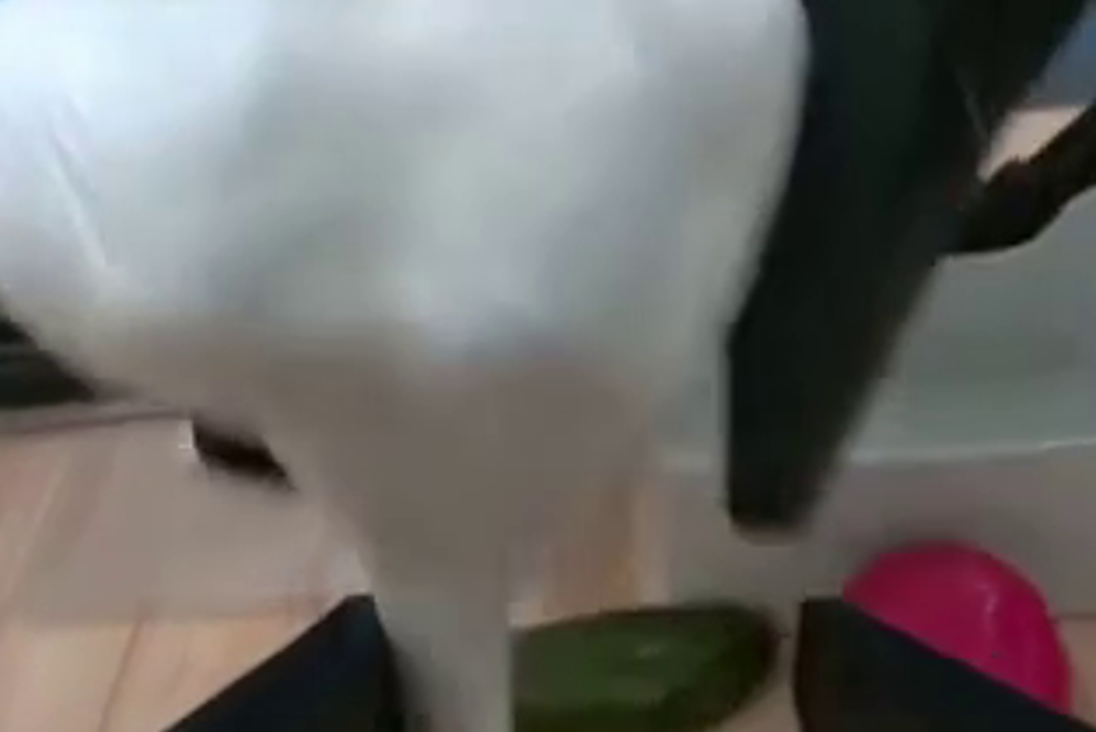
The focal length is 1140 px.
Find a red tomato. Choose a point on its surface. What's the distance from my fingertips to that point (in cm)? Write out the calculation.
Where the fingertips would meet: pixel (602, 659), depth ~ 11.0 cm
Red tomato: pixel (943, 590), depth ~ 29.7 cm
Forward = object depth - fingertip depth = 29.7 - 11.0 = 18.7 cm
Right of the fingertips ~ 10.7 cm
Down from the fingertips ~ 1.5 cm
Total distance = sqrt(forward**2 + right**2 + down**2) = sqrt(18.7**2 + 10.7**2 + 1.5**2) = 21.6 cm
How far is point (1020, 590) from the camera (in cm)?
29.7
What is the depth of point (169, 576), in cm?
42.9
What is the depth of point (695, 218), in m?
0.070
